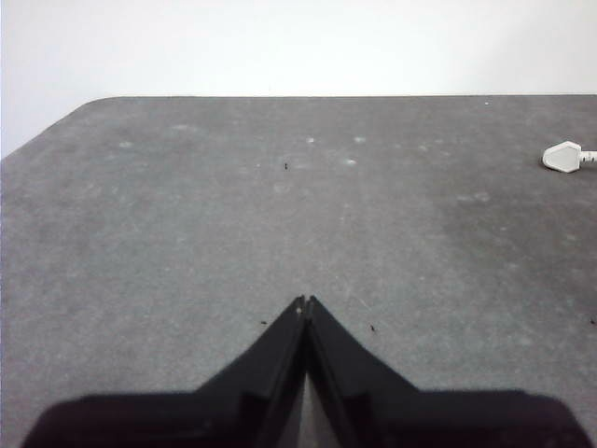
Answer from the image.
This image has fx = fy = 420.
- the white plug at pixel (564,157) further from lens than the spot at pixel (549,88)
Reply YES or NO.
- NO
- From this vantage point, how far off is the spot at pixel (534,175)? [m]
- About 0.457 metres
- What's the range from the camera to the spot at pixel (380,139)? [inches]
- About 21.5 inches
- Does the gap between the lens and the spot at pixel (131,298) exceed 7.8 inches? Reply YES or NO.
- YES
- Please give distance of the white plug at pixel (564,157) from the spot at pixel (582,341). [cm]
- About 26.5 centimetres
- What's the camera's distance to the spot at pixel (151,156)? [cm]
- About 50.7 centimetres
